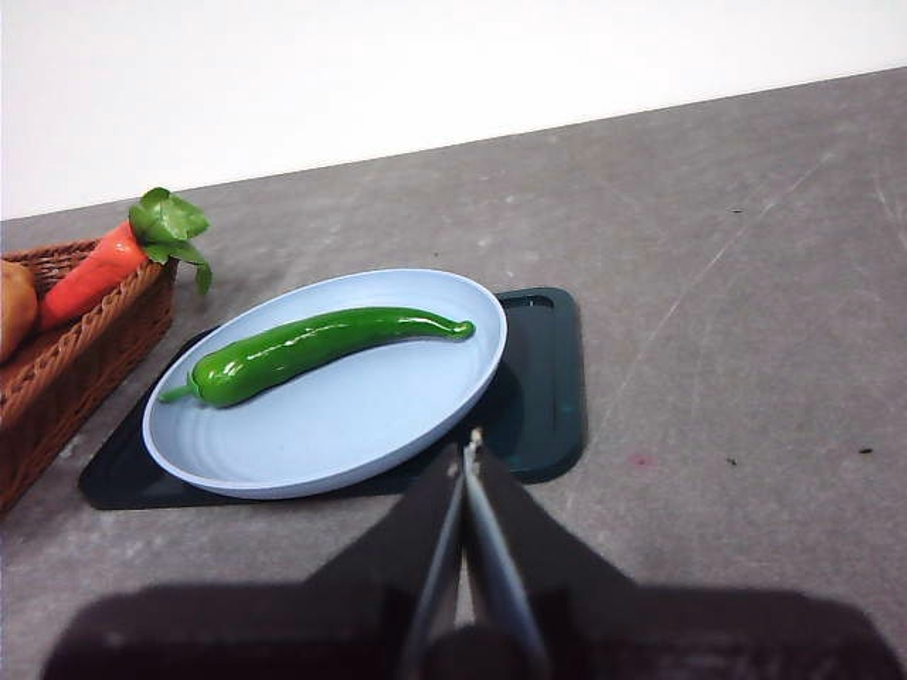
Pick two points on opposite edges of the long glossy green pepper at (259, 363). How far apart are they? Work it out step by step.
Actual size ≈ 15.7 cm
Opposite edges: (161, 392), (435, 314)
Size in pixels = √((435 - 161)² + (392 - 314)²) = 285 px
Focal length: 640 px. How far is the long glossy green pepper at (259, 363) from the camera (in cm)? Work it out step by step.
Distance = focal length · actual size / size in pixels = 640 · 15.7 / 285 = 35.3 cm
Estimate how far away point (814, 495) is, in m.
0.249
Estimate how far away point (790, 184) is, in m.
0.469
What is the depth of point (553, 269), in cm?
44.1
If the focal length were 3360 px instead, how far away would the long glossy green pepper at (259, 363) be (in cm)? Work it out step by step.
Distance = focal length · actual size / size in pixels = 3360 · 15.7 / 285 = 185.1 cm
